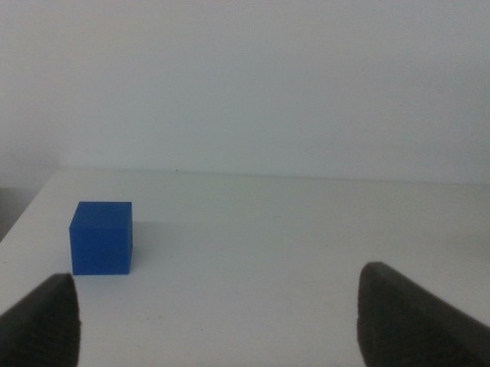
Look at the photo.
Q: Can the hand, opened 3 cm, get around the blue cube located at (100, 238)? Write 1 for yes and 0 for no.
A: 0
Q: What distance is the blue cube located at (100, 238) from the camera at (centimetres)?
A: I'd estimate 41.7 cm.
